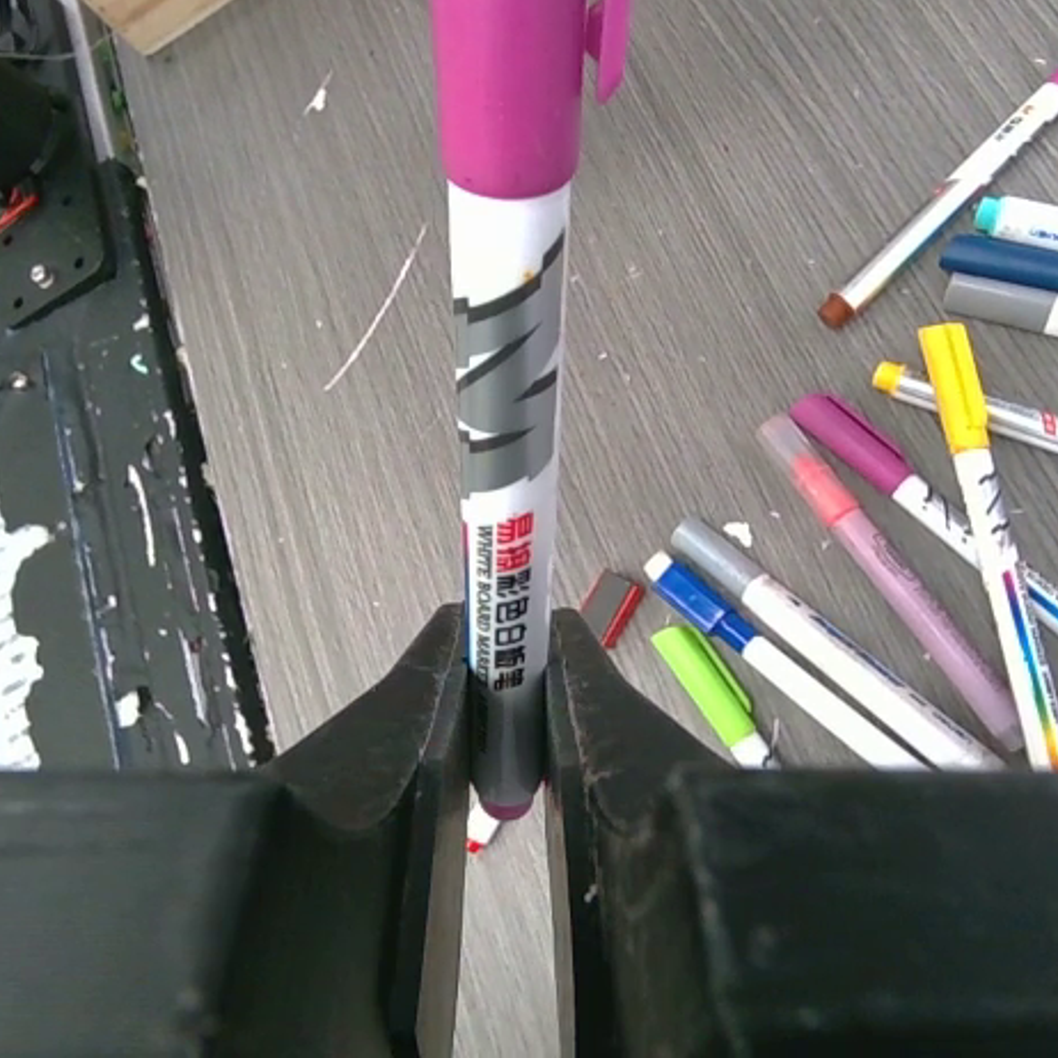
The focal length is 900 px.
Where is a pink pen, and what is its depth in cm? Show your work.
Position in the image: (791, 449)
Edge pixels: (769, 422), (1023, 741)
Apparent size = √((1023 - 769)² + (741 - 422)²) = 408 px
Physical size ≈ 11.7 cm
Distance = focal length × physical size / apparent size = 900 × 11.7 / 408 = 25.8 cm
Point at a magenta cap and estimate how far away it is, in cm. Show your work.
Position in the image: (820, 415)
Edge pixels: (804, 399), (904, 480)
Apparent size = √((904 - 804)² + (480 - 399)²) = 129 px
Physical size ≈ 4.0 cm
Distance = focal length × physical size / apparent size = 900 × 4.0 / 129 = 27.9 cm
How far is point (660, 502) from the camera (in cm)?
30.8
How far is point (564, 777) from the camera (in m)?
0.082
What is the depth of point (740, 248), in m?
0.318
